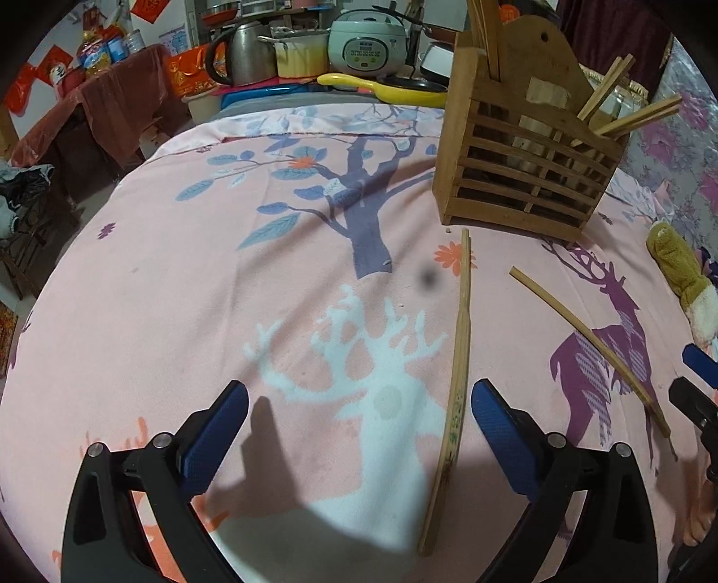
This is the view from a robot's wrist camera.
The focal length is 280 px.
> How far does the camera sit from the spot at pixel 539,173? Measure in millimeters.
About 156 mm
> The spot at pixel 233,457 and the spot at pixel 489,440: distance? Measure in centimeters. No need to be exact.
About 11 cm
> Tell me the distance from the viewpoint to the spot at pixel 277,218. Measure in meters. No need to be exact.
About 0.19 m
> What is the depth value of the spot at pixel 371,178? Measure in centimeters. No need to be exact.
About 22 cm
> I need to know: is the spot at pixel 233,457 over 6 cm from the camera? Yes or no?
Yes
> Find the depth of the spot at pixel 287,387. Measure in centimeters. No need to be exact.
About 12 cm
